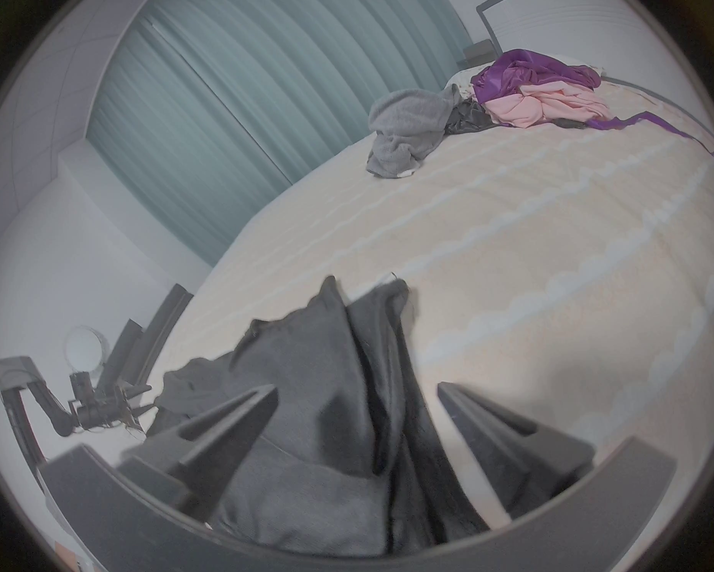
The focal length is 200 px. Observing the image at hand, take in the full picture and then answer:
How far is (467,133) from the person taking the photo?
297 millimetres

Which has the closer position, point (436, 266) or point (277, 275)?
point (436, 266)

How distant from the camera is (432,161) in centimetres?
28.7

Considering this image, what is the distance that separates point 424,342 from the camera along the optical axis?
0.407 ft

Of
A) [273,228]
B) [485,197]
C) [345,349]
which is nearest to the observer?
[345,349]

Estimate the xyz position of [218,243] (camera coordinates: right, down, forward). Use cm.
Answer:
(-159.9, -49.5, 198.3)

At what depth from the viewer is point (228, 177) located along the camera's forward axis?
142.0cm

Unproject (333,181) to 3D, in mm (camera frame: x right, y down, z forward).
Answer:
(-69, -314, 552)

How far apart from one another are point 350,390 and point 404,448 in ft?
0.157

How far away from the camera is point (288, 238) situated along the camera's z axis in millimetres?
419

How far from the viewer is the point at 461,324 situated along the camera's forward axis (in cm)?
11.7

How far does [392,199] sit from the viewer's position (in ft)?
0.882

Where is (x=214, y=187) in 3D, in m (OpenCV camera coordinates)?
(-1.320, -0.924, 1.479)

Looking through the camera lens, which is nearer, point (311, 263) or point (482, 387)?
point (482, 387)

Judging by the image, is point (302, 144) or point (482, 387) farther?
point (302, 144)

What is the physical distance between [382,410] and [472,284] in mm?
101

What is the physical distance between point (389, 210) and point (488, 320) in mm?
191

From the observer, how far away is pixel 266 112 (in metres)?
1.069

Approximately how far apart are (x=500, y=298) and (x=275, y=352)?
192 millimetres

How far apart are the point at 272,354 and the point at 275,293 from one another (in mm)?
126

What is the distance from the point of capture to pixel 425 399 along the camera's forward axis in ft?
0.335

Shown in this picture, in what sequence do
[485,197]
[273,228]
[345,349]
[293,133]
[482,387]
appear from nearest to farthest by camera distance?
[482,387]
[345,349]
[485,197]
[273,228]
[293,133]

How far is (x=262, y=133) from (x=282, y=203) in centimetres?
90.2
